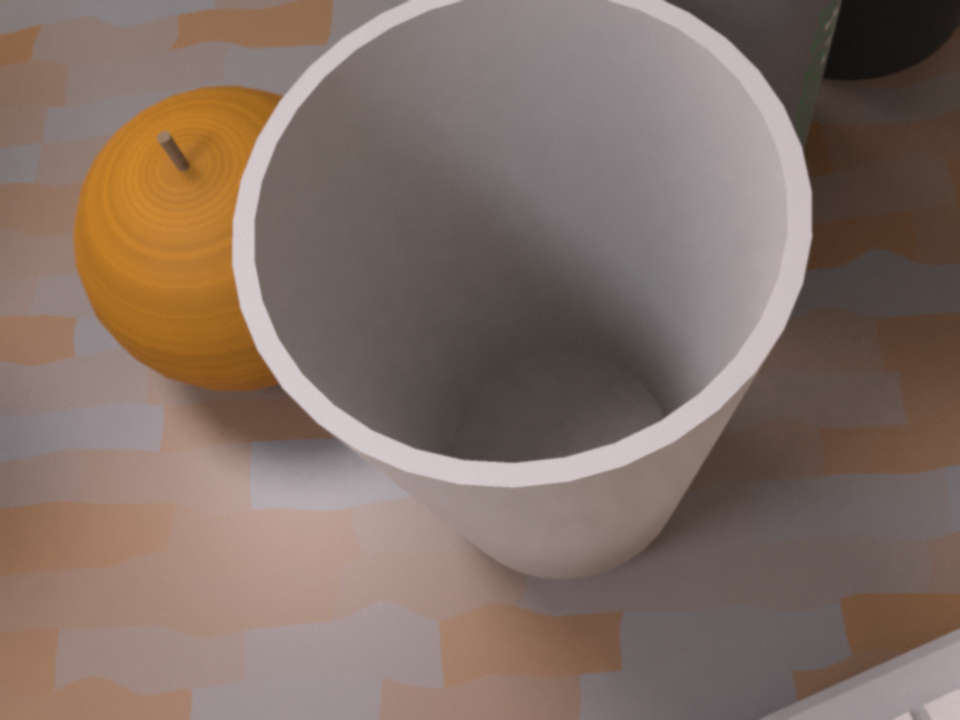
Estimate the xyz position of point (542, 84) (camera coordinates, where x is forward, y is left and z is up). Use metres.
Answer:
(0.181, -0.010, 0.043)

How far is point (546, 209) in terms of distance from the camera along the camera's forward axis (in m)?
0.210

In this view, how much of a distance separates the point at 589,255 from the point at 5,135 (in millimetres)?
174

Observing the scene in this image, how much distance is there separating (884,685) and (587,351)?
0.298ft

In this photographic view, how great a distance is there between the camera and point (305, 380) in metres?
0.145

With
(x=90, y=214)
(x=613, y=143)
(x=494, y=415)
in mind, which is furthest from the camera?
(x=494, y=415)

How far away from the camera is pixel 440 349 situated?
0.232 meters

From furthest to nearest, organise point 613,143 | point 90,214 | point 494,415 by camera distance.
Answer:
point 494,415 → point 90,214 → point 613,143

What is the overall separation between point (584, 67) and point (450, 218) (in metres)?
0.042

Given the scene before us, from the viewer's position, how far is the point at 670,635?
23.5 cm

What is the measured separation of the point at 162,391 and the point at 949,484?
17.7 centimetres

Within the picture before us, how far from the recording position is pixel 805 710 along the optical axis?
213 millimetres

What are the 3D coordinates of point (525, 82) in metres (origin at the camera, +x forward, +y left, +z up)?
(0.181, -0.007, 0.044)

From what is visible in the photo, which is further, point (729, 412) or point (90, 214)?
point (90, 214)

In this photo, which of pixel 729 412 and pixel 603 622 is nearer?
pixel 729 412

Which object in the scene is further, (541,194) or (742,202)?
(541,194)

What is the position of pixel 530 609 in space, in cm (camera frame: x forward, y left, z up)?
(24.1, -1.1, -5.2)

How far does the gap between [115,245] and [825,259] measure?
15.5cm

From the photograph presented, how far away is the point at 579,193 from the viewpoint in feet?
0.669

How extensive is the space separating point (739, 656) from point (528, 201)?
0.334 feet

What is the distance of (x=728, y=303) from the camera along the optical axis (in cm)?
18.3

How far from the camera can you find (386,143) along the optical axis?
181 millimetres

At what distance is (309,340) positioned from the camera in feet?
0.548
